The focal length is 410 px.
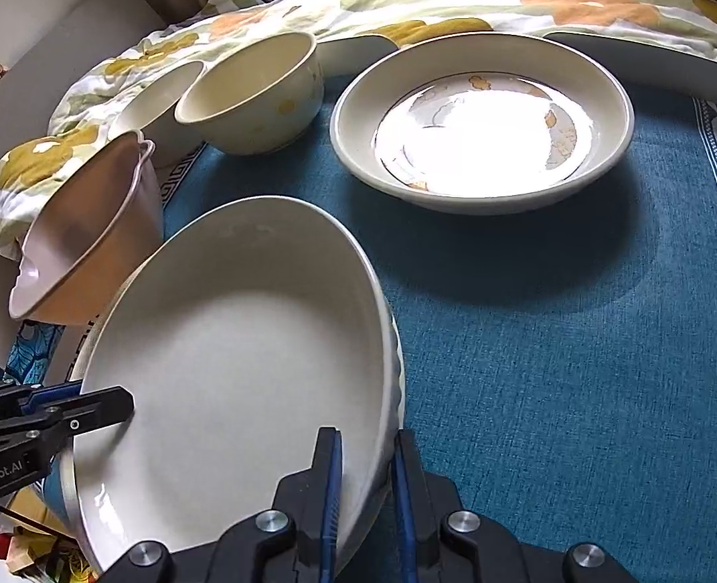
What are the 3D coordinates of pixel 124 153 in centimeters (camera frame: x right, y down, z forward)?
(-19.0, -11.8, 28.4)

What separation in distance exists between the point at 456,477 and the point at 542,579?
0.283 ft

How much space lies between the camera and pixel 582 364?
14.8cm

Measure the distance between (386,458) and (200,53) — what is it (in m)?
1.097

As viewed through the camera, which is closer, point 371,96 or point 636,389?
point 636,389

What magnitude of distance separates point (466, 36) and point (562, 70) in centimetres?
7.1

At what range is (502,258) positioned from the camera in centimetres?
18.5

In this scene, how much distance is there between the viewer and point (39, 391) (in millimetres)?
165

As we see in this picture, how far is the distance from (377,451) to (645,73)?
29.3cm

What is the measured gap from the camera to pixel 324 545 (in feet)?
0.222

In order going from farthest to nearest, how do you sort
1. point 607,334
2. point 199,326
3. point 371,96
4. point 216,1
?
1. point 216,1
2. point 371,96
3. point 199,326
4. point 607,334

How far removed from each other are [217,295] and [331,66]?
0.735 ft

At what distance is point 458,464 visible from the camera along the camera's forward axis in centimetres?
14.5

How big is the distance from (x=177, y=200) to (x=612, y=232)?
300mm

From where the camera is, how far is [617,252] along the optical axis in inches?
6.56

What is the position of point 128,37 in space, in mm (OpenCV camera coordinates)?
(-842, -970, 1134)

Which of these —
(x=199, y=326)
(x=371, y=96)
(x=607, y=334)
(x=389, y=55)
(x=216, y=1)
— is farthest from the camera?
(x=216, y=1)

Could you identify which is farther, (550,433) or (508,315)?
(508,315)

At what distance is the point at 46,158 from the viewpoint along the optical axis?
726 mm

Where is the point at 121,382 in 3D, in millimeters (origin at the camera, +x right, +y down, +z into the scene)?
(-126, 45, 188)

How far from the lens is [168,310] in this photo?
19.7 centimetres

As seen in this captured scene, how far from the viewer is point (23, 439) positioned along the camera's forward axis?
0.112m
